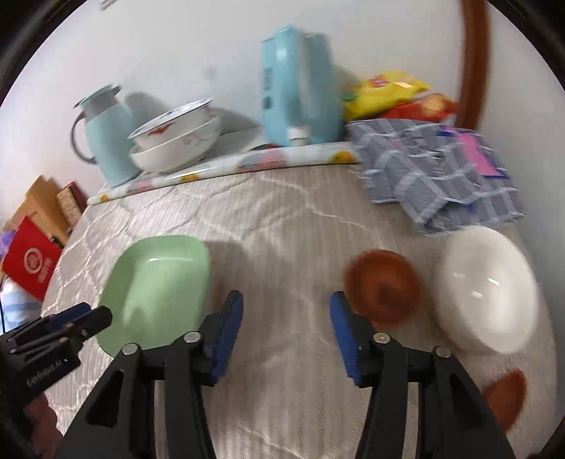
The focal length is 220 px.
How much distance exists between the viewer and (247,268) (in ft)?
0.74

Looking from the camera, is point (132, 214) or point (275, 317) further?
point (132, 214)

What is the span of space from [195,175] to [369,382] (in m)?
0.36

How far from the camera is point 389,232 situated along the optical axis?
0.23 m

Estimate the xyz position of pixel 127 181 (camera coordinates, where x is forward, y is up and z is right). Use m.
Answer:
(0.391, 0.136, -0.369)

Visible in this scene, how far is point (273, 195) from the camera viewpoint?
0.957ft

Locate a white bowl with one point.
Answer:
(487, 290)

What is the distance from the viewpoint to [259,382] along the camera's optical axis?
0.15 meters

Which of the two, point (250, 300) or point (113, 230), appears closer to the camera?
point (250, 300)

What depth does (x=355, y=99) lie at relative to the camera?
0.32m

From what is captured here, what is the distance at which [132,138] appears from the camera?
28.6cm

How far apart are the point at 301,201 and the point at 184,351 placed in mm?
238

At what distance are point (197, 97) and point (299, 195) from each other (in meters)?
0.36

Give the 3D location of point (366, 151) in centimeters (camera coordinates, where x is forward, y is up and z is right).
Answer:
(25.5, 11.7, 10.4)

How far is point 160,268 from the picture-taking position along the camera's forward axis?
22.2cm

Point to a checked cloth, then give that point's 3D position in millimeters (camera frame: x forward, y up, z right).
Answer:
[434,169], at (234, 96, 200)

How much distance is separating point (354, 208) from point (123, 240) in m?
0.36

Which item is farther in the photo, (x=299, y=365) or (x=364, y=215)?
(x=364, y=215)

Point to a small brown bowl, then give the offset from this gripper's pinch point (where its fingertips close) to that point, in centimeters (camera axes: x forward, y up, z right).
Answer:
(383, 290), offset (5.4, -0.9, 8.8)

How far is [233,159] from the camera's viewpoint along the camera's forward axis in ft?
1.04
